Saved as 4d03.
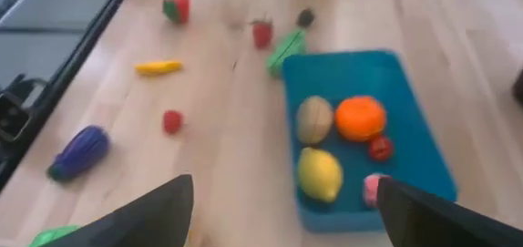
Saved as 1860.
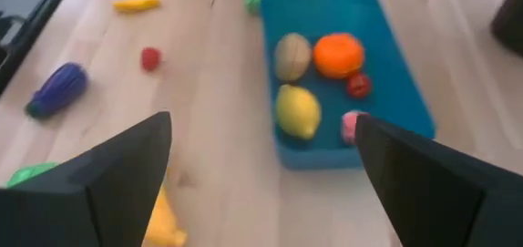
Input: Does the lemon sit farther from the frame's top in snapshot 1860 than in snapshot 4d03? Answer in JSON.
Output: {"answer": "no"}
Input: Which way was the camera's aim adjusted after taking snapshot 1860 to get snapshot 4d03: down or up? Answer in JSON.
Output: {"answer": "up"}
